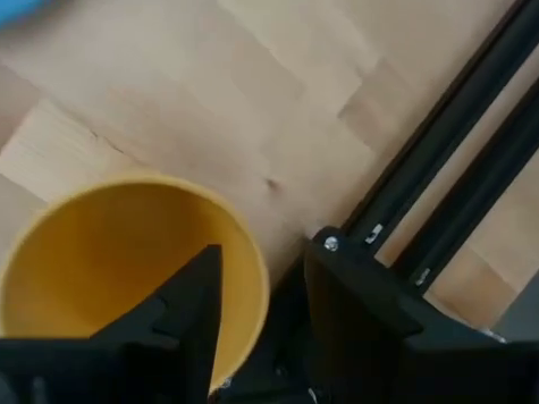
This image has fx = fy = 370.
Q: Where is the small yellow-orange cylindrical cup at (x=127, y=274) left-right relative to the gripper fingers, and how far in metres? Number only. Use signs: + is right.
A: -0.07
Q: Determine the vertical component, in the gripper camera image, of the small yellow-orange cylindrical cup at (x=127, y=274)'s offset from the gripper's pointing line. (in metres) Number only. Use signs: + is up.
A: -0.06
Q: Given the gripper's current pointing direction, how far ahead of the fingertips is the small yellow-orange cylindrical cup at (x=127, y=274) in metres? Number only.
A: 0.09
